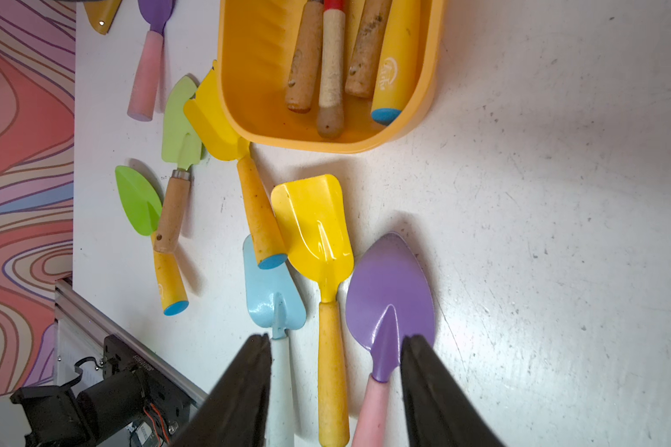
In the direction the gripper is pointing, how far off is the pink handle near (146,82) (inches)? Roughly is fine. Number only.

12

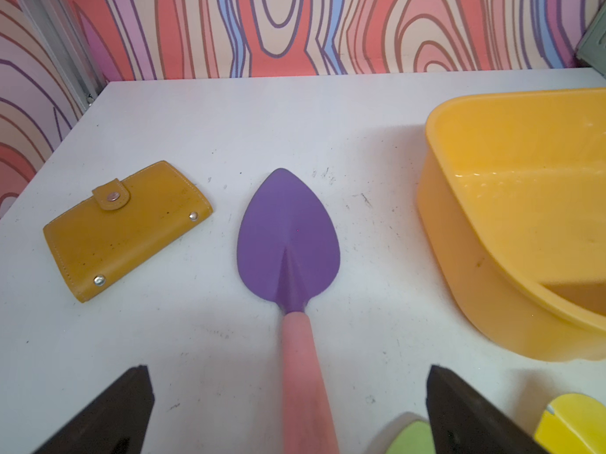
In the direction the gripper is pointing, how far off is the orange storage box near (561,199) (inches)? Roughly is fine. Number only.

6

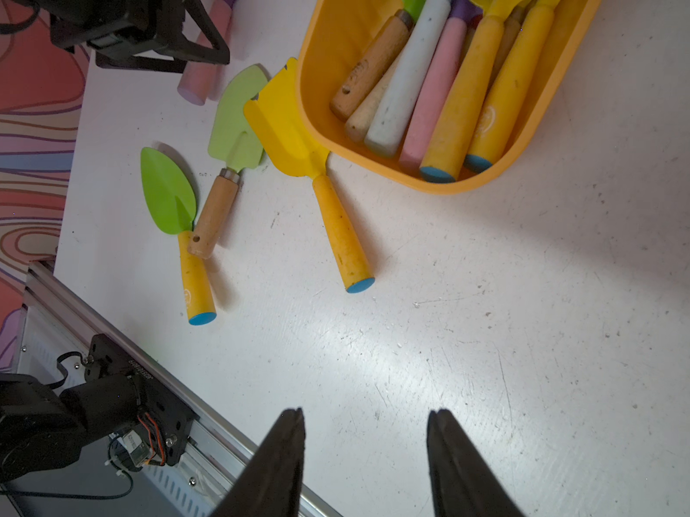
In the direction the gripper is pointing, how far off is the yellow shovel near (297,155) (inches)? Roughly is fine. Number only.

9

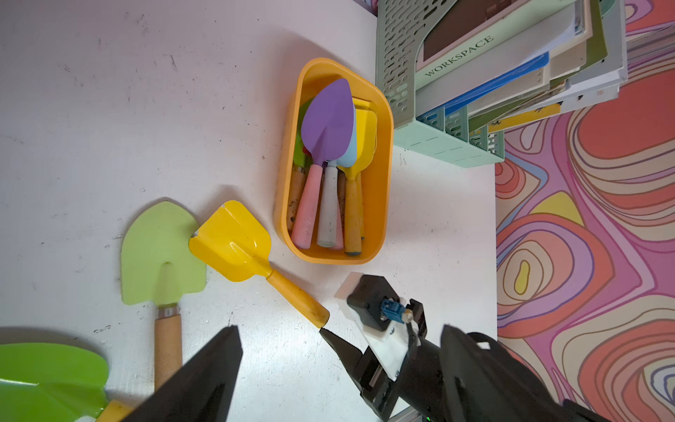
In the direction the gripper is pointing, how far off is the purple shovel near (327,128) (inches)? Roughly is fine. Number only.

11

